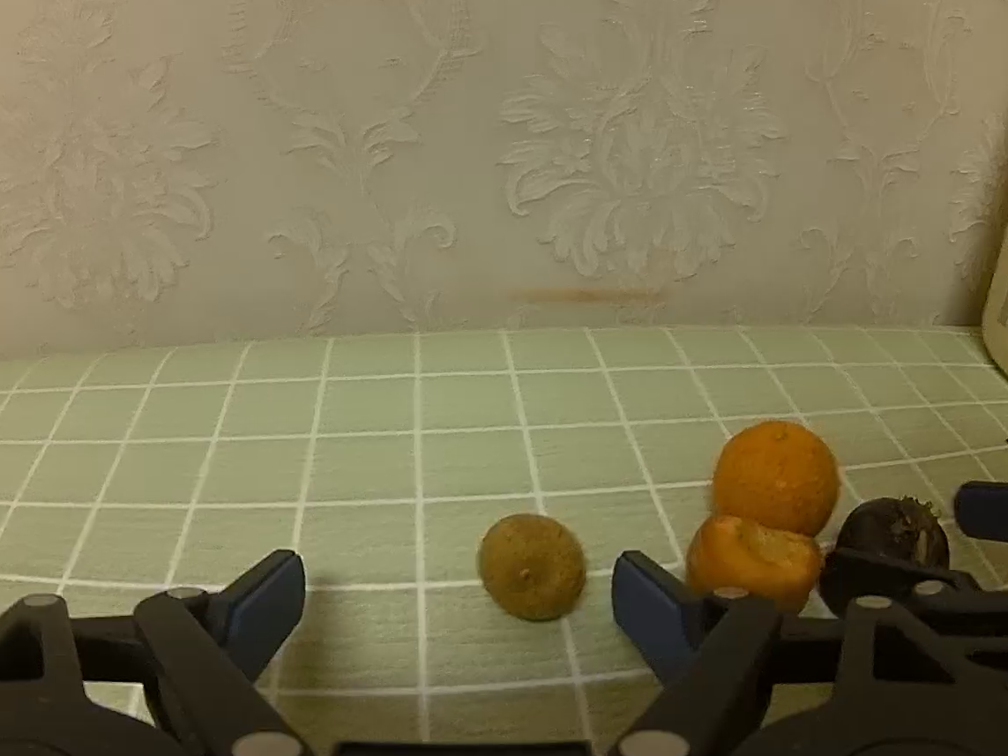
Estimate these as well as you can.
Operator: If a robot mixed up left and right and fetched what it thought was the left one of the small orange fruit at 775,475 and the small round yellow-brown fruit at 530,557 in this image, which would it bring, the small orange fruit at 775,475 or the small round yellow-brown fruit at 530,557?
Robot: the small orange fruit
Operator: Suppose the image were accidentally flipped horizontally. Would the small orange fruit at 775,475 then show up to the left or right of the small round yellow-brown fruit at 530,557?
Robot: left
